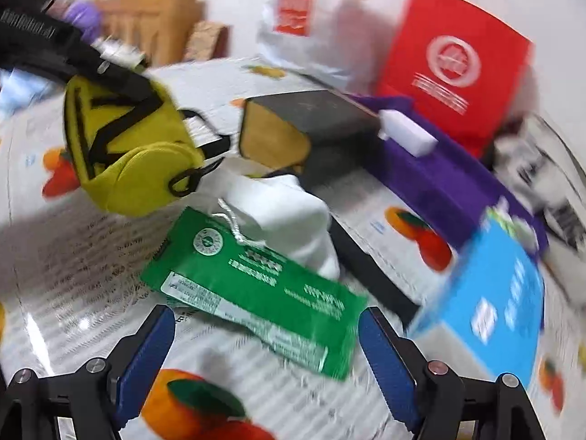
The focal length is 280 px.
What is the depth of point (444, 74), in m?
0.33
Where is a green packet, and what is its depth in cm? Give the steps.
Pixel: (302, 314)
Endpoints: (243, 325), (279, 254)
Size in the image = √((279 − 243)² + (325 − 254)²) = 80 px
Physical size ≈ 4.5 cm
Depth = focal length × physical size / size in the image = 280 × 4.5 / 80 = 15.8 cm
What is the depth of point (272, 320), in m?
0.15
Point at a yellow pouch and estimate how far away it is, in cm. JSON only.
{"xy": [136, 159], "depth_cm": 11.5}
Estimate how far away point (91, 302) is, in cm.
13.8
